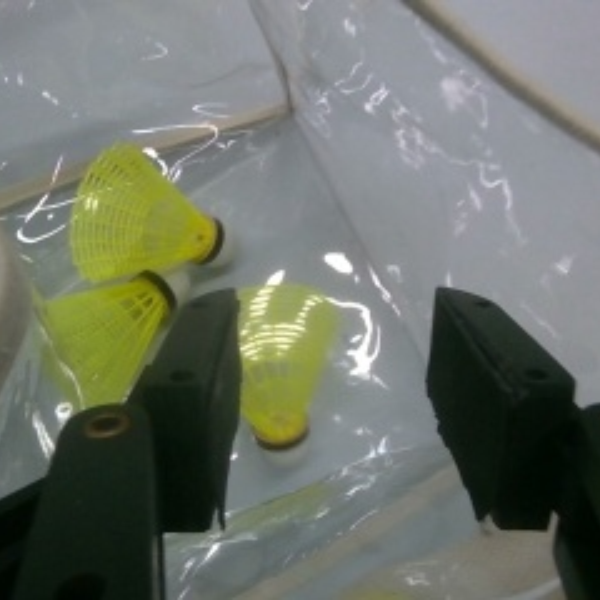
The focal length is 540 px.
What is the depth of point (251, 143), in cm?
33.6
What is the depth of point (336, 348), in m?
0.303
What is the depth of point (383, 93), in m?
0.371
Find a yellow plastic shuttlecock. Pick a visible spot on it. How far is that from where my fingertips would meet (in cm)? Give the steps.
Where the fingertips would meet: at (329, 335), depth ~ 11.4 cm
Yellow plastic shuttlecock: at (141, 231), depth ~ 26.6 cm
Forward = object depth - fingertip depth = 26.6 - 11.4 = 15.2 cm
Right of the fingertips ~ -7.9 cm
Down from the fingertips ~ -4.1 cm
Straight-line distance = sqrt(forward**2 + right**2 + down**2) = sqrt(15.2**2 + (-7.9)**2 + (-4.1)**2) = 17.6 cm
